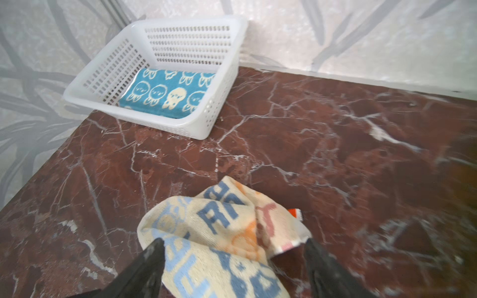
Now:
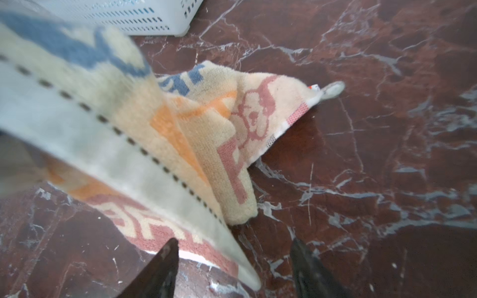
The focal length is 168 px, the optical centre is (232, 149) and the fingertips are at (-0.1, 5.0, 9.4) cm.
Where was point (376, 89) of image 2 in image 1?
[337, 214]
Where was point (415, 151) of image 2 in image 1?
[358, 262]
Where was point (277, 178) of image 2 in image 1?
[280, 274]
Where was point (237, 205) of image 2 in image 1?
out of view
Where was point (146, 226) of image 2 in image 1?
out of view
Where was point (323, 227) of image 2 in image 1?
out of view
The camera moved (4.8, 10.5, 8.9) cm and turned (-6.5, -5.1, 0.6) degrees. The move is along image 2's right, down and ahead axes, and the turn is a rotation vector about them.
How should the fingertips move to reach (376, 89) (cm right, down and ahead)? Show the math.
Same point in image 1: (337, 214)
Lens distortion: small, but non-square pixels can throw off triangulation
Depth by eye ≈ 14.2 cm
Right of the camera ≈ 12.2 cm
Down from the camera ≈ -4.8 cm
Offset = (right, down, depth) − fingertips = (12.2, -4.8, 14.2) − (-0.1, 5.0, 9.4) = (12.3, -9.8, 4.8) cm
Between the fingers? no
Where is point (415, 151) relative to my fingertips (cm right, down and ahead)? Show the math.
Same point in image 1: (358, 262)
Lens distortion: small, but non-square pixels can throw off triangulation
Depth by eye ≈ 11.9 cm
Right of the camera = (x − centre x) × depth / focal length = (415 − 232) × 11.9 / 168 = 13.0 cm
Down from the camera = (y − centre y) × depth / focal length = (151 − 149) × 11.9 / 168 = 0.1 cm
Offset = (right, down, depth) − fingertips = (13.0, 0.1, 11.9) − (-0.1, 5.0, 9.4) = (13.1, -4.9, 2.5) cm
Between the fingers? no
